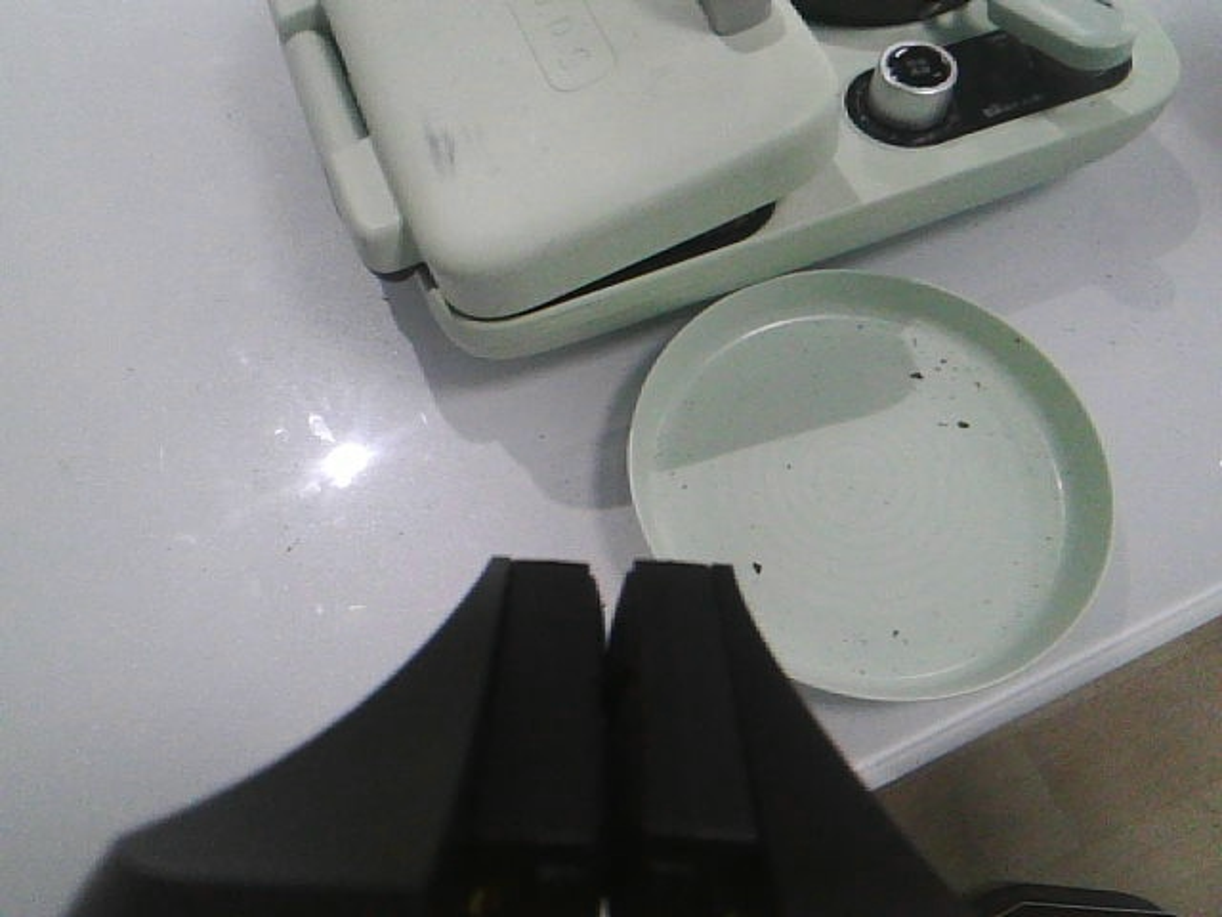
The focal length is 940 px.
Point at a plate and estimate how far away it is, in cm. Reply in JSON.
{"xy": [850, 438], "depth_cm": 39.8}
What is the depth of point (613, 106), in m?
0.34
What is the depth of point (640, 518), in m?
0.36
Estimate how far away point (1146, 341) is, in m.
0.42
